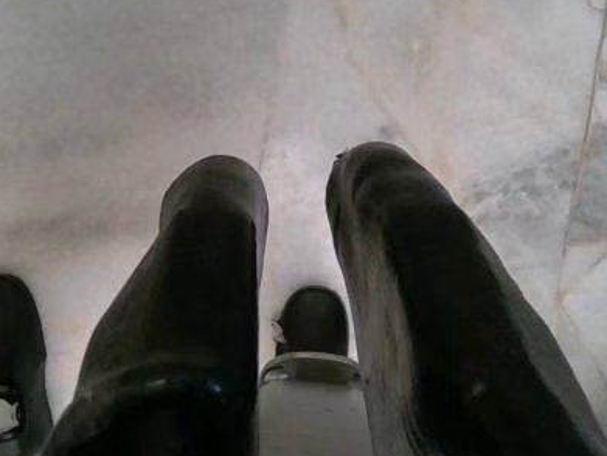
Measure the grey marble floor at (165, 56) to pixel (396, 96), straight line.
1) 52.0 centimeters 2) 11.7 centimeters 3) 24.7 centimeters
3
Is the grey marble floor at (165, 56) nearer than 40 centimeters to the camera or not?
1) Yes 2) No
2
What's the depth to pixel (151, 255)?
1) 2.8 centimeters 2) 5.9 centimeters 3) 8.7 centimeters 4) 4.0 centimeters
3
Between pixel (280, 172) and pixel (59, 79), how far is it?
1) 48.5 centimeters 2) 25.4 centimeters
2
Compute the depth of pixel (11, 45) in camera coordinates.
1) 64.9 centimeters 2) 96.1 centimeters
1
